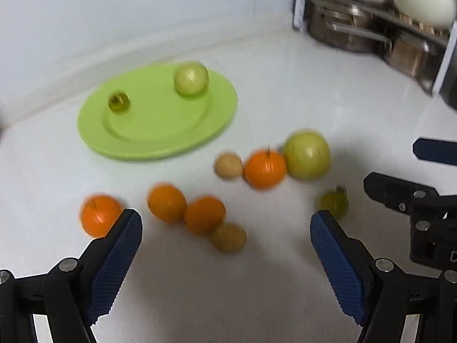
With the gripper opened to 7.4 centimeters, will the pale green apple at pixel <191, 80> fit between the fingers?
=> yes
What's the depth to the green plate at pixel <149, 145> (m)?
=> approximately 0.288 meters
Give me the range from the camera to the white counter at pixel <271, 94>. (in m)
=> approximately 0.392 meters
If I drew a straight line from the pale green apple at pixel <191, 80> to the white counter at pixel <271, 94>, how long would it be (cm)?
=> approximately 12.7 centimeters
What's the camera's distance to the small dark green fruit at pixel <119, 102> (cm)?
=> approximately 33.2 centimeters
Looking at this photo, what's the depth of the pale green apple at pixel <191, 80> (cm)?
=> approximately 34.7 centimeters
